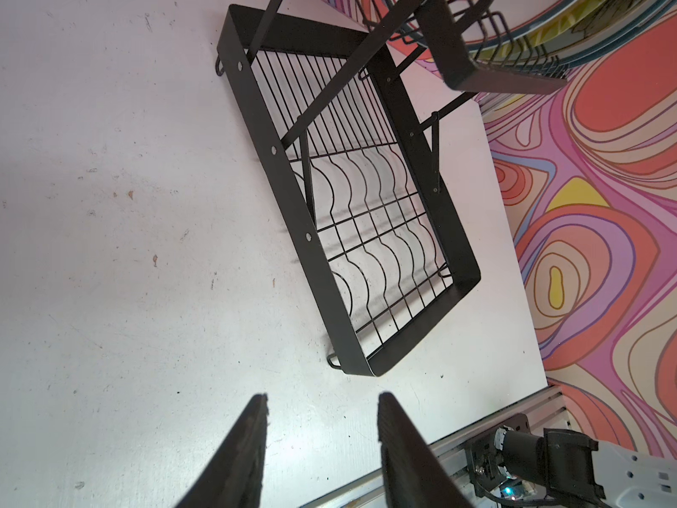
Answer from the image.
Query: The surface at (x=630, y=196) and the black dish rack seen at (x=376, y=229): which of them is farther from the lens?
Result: The surface at (x=630, y=196) is further away.
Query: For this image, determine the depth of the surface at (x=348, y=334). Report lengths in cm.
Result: Somewhere near 29.7 centimeters.
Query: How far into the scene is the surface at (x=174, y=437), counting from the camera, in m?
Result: Its depth is about 0.241 meters.
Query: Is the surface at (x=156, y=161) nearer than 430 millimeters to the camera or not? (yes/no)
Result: yes
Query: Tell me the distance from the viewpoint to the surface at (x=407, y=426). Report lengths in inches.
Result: Somewhere near 3.1 inches.
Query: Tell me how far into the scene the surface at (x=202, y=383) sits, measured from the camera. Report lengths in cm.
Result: Looks like 26.2 centimeters.
